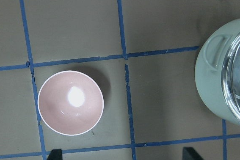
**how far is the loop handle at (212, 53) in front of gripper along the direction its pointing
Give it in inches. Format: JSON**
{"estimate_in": 9.9}

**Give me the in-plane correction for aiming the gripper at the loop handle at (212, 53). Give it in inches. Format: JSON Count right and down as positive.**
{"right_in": 8.2, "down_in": -3.7}

